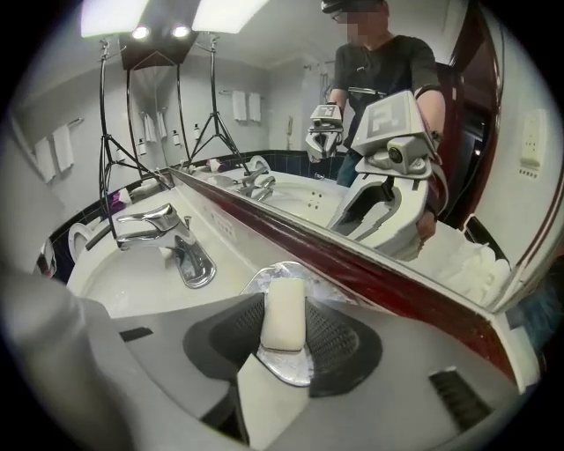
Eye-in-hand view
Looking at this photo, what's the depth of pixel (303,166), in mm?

1736 mm

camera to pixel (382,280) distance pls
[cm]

7.8 cm

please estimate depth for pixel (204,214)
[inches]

14.0 in

